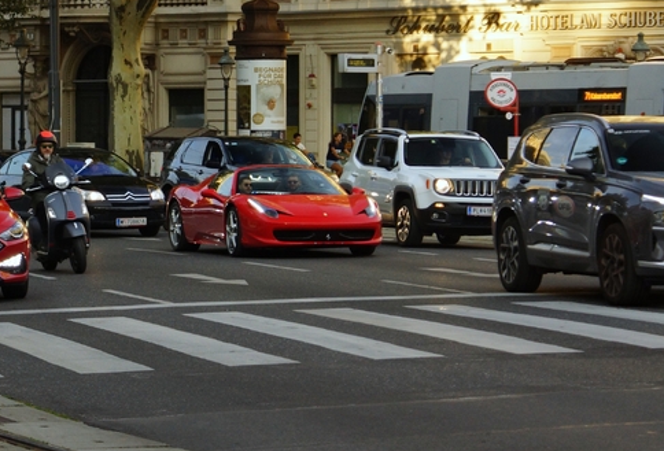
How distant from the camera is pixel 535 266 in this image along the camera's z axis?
1783cm

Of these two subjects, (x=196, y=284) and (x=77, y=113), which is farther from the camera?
(x=77, y=113)

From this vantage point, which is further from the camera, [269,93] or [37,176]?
[269,93]

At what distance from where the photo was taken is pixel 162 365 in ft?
40.3

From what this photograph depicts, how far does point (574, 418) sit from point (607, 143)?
24.2ft

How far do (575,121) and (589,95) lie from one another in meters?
21.0

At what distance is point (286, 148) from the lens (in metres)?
30.9

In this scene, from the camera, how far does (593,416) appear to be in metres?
9.82

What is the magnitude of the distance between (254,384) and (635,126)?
6806mm

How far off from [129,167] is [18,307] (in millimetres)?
16347

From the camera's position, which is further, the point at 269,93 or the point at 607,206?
the point at 269,93

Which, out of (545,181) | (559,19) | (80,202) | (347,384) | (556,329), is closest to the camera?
(347,384)

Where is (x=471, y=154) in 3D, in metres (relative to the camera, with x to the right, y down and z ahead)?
(2.19, -1.12, 29.13)

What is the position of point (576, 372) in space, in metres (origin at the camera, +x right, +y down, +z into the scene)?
(1.53, 0.92, 11.61)

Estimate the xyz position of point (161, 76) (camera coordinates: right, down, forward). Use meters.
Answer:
(-5.43, -4.76, 58.84)

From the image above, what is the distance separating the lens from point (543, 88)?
39.1 m

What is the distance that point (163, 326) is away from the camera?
1478 centimetres

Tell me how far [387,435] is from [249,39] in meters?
33.9

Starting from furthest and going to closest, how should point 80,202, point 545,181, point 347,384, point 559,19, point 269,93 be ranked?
1. point 559,19
2. point 269,93
3. point 80,202
4. point 545,181
5. point 347,384

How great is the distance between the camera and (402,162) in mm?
28958

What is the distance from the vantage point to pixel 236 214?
24.7m

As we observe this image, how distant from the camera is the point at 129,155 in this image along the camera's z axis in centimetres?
4555

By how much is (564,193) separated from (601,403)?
7029 mm
